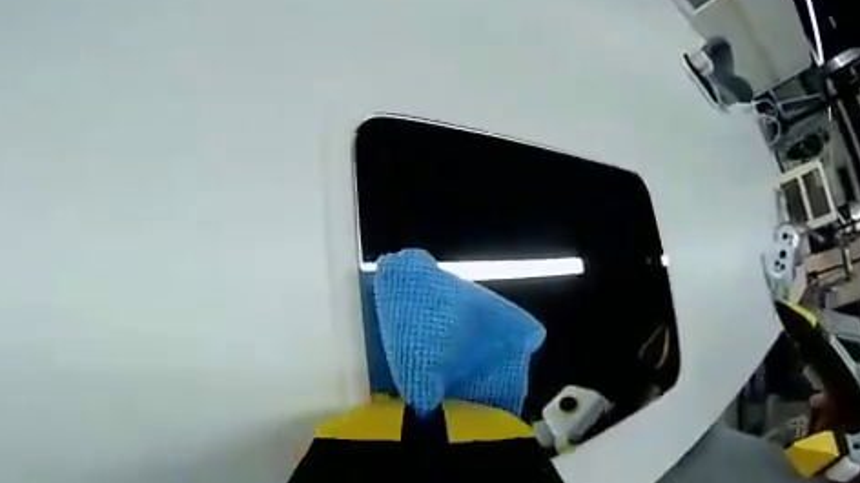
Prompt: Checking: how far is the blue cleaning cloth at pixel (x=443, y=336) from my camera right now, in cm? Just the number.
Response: 11.9

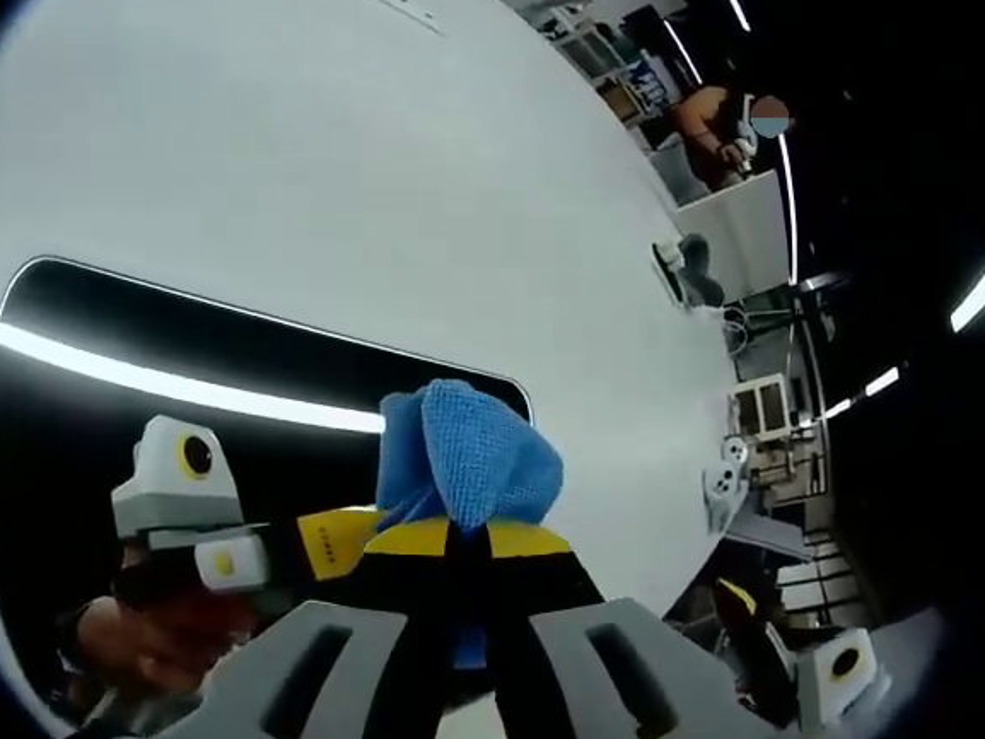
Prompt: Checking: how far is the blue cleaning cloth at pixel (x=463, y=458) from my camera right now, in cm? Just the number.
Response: 11.9

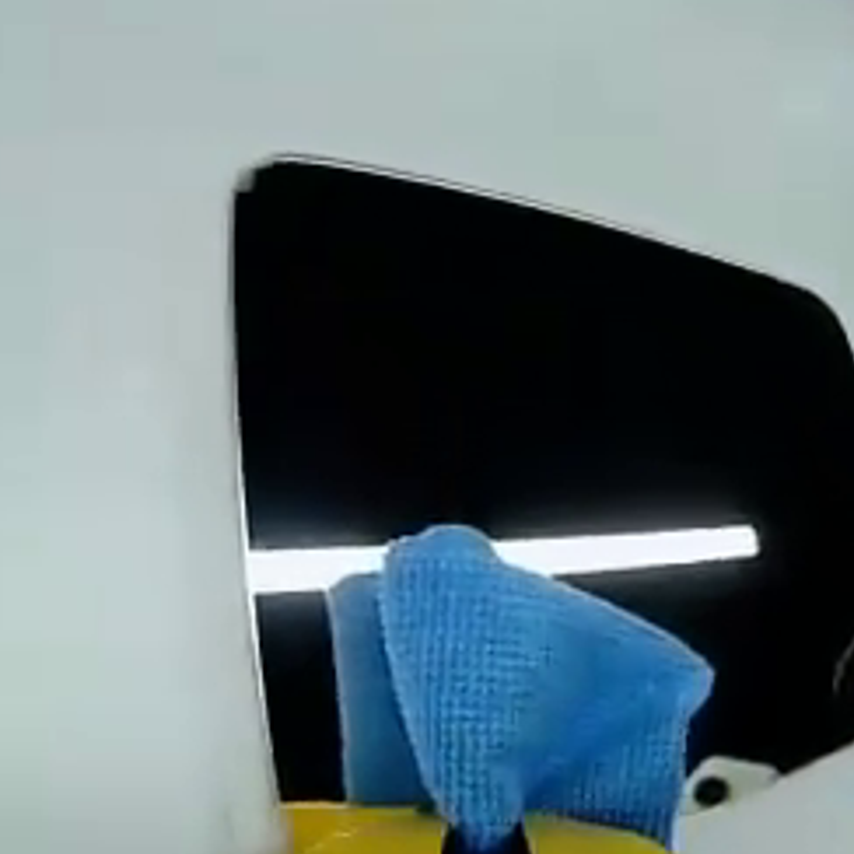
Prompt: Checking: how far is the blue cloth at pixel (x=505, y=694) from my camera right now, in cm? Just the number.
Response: 11.9

